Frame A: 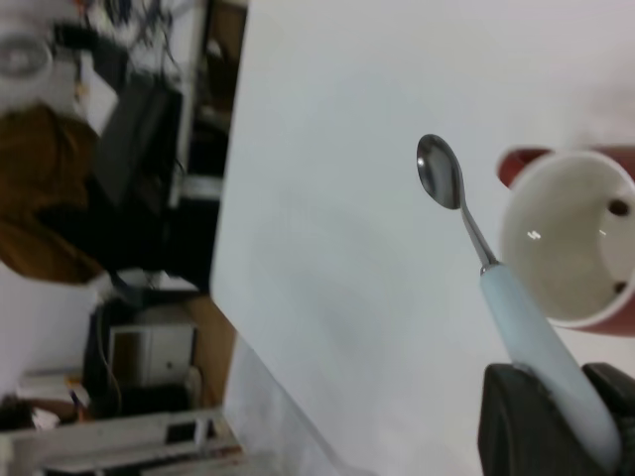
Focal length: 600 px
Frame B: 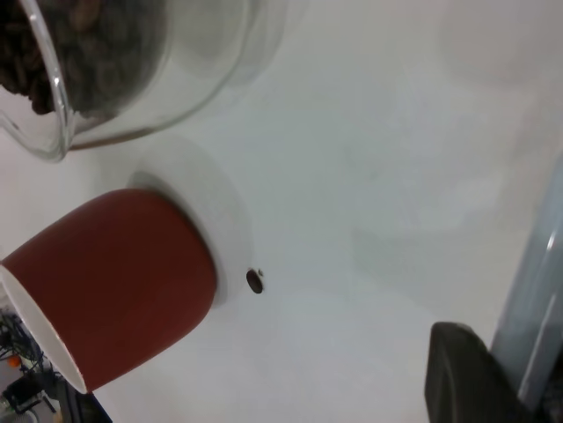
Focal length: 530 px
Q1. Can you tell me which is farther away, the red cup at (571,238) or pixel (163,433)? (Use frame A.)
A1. pixel (163,433)

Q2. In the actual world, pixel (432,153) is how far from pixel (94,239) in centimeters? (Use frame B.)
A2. 17.9

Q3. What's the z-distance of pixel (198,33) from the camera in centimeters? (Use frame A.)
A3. 118.8

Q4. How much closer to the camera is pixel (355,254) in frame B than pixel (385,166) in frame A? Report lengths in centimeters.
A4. 31.0

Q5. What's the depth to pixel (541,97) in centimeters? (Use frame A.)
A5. 38.6

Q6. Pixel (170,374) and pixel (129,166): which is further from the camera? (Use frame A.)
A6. pixel (170,374)

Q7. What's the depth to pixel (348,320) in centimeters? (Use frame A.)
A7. 57.3

